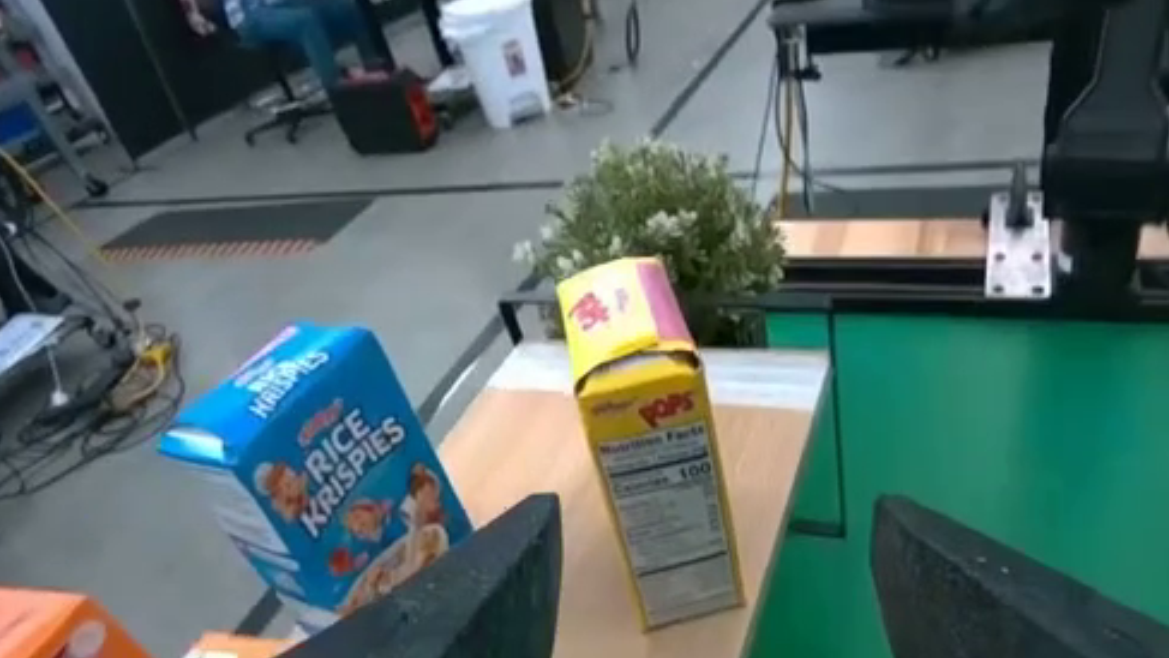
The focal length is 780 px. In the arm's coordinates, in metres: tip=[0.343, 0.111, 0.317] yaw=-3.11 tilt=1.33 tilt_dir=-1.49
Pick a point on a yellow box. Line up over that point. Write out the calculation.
Yellow box: at (637, 371)
Going straight down, the gripper lands: below the image
Offset right in the image: about -0.024 m
Offset up in the image: about 0.119 m
Image right, in the arm's axes = (cos(yaw), sin(yaw)) = (cos(-3.11), sin(-3.11)) = (-1.000, -0.032)
Image up, in the arm's axes = (-sin(yaw), cos(yaw)) = (0.032, -1.000)
Move = offset right * image right + offset up * image up = -0.024 * (-1.000, -0.032) + 0.119 * (0.032, -1.000) = (0.028, -0.118) m
New position = tip + move = (0.343, 0.111) + (0.028, -0.118) = (0.371, -0.007) m
Distance to move = sqrt(0.028^2 + (-0.118)^2) = 0.121 m
Lined up before moving (within 0.02 m)? 0.121 >= 0.02, so no
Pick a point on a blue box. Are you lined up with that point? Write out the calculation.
Blue box: at (301, 443)
Going straight down, the gripper lands: below the image
Offset right in the image: about -0.146 m
Offset up in the image: about 0.131 m
Image right, in the arm's axes = (cos(yaw), sin(yaw)) = (cos(-3.11), sin(-3.11)) = (-1.000, -0.032)
Image up, in the arm's axes = (-sin(yaw), cos(yaw)) = (0.032, -1.000)
Move = offset right * image right + offset up * image up = -0.146 * (-1.000, -0.032) + 0.131 * (0.032, -1.000) = (0.150, -0.126) m
New position = tip + move = (0.343, 0.111) + (0.150, -0.126) = (0.493, -0.015) m
Distance to move = sqrt(0.150^2 + (-0.126)^2) = 0.196 m
Lined up (within 0.02 m)? 0.196 >= 0.02, so no
